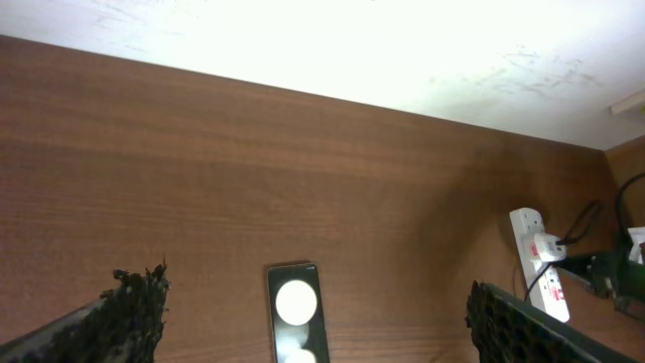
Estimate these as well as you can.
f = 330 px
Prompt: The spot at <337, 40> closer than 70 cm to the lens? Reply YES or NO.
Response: YES

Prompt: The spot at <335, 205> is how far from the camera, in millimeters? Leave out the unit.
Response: 517

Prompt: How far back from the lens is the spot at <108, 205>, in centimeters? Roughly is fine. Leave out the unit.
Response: 40

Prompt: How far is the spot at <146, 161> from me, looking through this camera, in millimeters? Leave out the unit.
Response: 437

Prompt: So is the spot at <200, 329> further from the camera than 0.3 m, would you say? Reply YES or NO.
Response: YES

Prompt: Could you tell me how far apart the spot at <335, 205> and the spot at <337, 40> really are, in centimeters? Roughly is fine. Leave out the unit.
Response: 24

